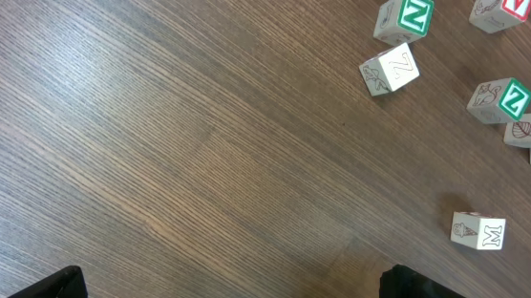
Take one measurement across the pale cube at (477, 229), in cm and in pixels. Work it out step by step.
Real size ≈ 3.2 cm
Edge pixels: (474, 247), (481, 214)
Size in the image = sqrt((481 - 474)^2 + (247 - 214)^2) = 34 px
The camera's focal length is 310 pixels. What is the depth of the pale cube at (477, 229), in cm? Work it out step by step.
Depth = focal length * real size / size in the image = 310 * 3.2 / 34 = 29.2 cm
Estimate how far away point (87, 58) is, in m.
0.231
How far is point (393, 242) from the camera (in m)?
0.299
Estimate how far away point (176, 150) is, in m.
0.250
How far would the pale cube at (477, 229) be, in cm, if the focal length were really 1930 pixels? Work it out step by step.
Depth = focal length * real size / size in the image = 1930 * 3.2 / 34 = 181.6 cm
